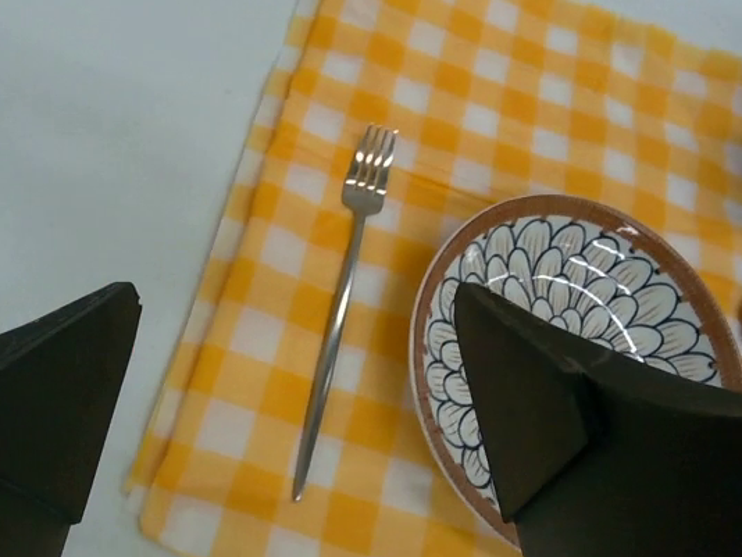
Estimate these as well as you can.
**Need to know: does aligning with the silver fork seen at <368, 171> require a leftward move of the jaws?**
no

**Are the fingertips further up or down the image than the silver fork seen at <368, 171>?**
down

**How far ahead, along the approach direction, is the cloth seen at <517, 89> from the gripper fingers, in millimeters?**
roughly 247 millimeters

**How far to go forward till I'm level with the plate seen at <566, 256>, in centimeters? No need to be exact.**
roughly 12 centimeters

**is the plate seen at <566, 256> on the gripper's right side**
yes

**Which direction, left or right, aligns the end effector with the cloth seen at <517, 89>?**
right

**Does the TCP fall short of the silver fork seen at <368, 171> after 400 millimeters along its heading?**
no

